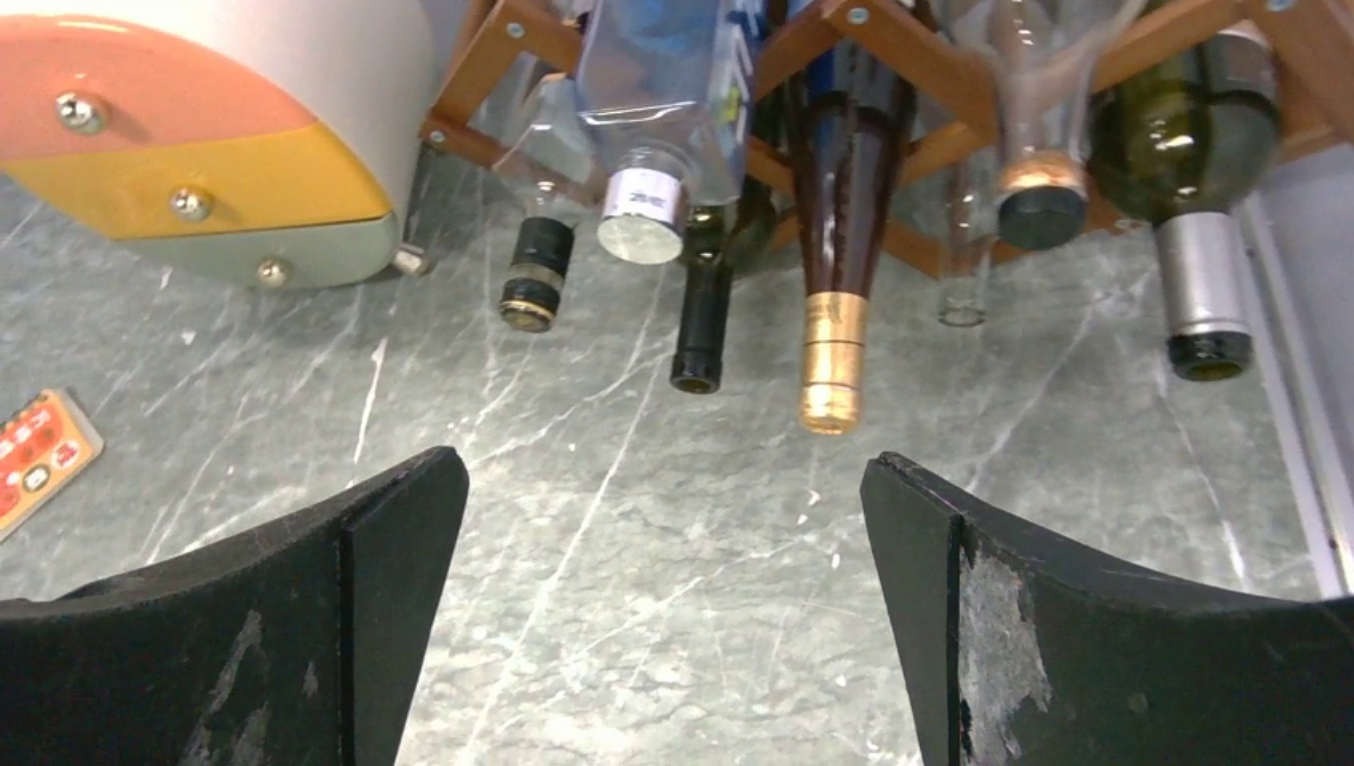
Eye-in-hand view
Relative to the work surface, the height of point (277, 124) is 7 inches.
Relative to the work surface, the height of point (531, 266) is 6 inches.
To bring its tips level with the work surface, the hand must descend 12 inches.
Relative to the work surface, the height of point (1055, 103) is 9 inches.
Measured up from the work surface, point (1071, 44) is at 9 inches.
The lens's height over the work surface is 17 inches.
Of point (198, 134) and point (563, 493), point (563, 493) is lower.
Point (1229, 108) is 7 inches above the work surface.
